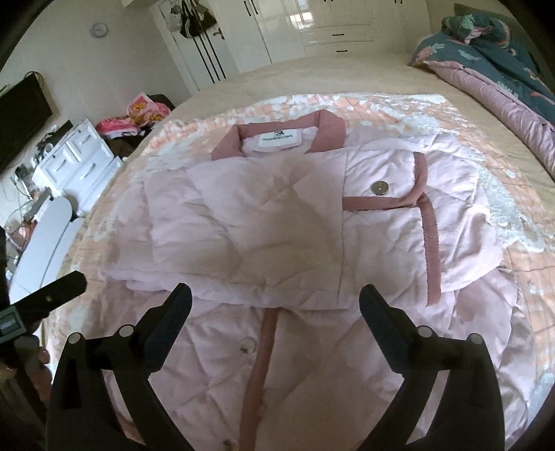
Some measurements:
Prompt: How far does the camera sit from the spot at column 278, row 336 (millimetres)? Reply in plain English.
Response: The spot at column 278, row 336 sits 159 mm from the camera.

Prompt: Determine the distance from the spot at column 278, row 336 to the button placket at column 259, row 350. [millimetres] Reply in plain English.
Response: Measured in 3D, the distance from the spot at column 278, row 336 to the button placket at column 259, row 350 is 20 mm.

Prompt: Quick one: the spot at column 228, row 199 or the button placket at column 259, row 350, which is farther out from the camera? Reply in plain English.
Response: For the button placket at column 259, row 350 versus the spot at column 228, row 199, the deeper object is the spot at column 228, row 199.

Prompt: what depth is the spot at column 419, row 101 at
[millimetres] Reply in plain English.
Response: Looking through the camera, the spot at column 419, row 101 is about 390 mm away.

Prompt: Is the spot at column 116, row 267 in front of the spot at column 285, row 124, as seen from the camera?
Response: yes

